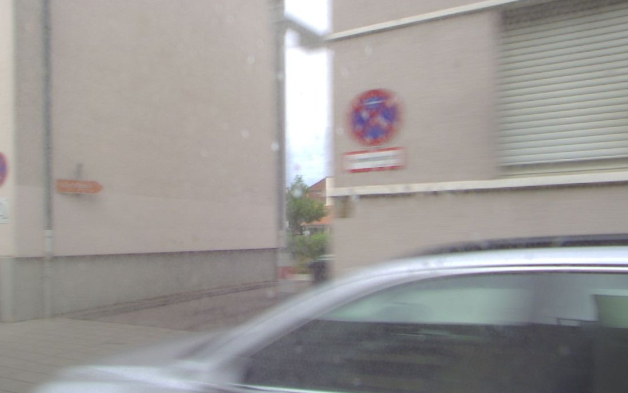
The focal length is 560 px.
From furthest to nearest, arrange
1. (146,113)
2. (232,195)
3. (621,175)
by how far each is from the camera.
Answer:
(232,195), (146,113), (621,175)

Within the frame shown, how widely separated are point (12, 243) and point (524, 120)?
797 cm

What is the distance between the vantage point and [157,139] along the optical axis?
12.2 metres

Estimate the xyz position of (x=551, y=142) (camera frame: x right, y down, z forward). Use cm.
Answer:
(214, -46, 545)

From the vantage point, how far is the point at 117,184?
36.3 ft

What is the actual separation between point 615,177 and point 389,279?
390cm

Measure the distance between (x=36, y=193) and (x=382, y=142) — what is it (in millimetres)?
6505

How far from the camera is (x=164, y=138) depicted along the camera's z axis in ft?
40.8

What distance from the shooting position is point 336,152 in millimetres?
6151

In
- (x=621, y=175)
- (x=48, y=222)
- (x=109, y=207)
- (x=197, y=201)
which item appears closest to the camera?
(x=621, y=175)

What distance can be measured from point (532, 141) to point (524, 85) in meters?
0.51

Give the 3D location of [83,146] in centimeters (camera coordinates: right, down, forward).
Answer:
(-438, -92, 1033)

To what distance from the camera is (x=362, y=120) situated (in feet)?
19.7

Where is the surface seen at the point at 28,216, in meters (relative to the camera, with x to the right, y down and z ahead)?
(-4.88, 0.31, 9.15)

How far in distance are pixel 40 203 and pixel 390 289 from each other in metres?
9.02

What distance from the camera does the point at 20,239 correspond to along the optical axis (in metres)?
8.99

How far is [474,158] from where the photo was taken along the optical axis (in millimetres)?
5549

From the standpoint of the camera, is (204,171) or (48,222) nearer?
(48,222)

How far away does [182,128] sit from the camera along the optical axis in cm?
1300

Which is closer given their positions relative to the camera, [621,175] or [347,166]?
[621,175]

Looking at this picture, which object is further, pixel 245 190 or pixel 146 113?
pixel 245 190

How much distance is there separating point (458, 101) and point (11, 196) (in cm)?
735

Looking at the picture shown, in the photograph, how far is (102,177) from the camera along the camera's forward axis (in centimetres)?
1067
